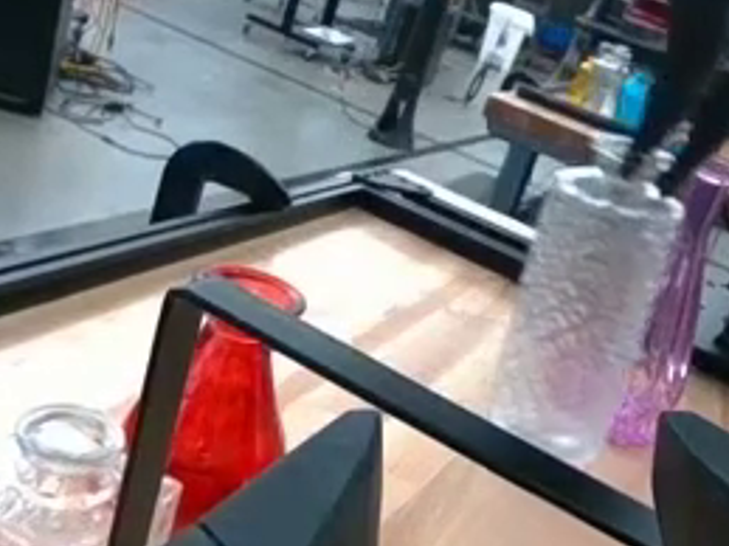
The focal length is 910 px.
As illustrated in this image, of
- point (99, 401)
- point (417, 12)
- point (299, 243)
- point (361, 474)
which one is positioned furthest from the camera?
point (417, 12)

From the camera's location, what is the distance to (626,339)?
13.78 inches

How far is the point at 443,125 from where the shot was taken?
13.478 feet

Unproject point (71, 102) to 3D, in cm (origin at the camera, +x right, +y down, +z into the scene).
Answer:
(-105.6, -61.9, 344.1)

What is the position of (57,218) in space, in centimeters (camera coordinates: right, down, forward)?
(-81.7, -14.6, 253.5)

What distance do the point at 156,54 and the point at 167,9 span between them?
0.54 meters

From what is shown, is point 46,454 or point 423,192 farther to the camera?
point 423,192

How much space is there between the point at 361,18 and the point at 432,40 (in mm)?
726

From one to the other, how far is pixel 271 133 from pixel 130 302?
310.0cm

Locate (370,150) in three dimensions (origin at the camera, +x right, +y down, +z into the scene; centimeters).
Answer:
(3.2, -50.2, 377.6)

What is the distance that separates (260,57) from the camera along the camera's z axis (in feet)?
15.11

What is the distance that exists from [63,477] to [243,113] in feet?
11.63

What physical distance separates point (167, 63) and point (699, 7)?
13.178 ft

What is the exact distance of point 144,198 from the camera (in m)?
2.85

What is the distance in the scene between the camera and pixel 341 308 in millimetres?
622

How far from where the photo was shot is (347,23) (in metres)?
4.55

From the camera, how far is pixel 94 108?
344.6 cm

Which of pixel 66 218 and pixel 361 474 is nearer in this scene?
pixel 361 474

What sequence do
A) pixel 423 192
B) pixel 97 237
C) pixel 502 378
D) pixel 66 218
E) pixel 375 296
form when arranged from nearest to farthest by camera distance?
1. pixel 502 378
2. pixel 97 237
3. pixel 375 296
4. pixel 423 192
5. pixel 66 218

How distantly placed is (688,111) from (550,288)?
3.40 inches

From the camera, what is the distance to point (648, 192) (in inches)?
13.92

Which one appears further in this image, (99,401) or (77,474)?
(99,401)

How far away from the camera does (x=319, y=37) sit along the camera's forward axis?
4455 millimetres
